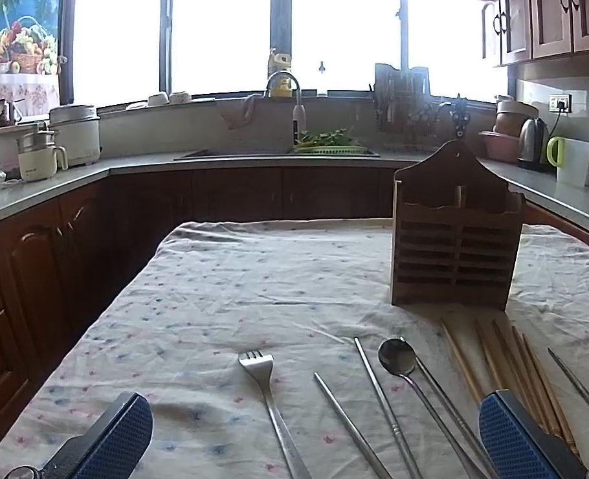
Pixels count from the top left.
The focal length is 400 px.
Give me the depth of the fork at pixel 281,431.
Looks like 25.7 centimeters.
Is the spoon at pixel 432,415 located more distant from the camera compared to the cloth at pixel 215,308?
Nope
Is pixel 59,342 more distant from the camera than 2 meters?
Nope
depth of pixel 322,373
I'd estimate 32.1 centimeters.
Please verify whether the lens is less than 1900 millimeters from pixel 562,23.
Yep
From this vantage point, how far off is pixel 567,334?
I'd estimate 35.9 centimeters.
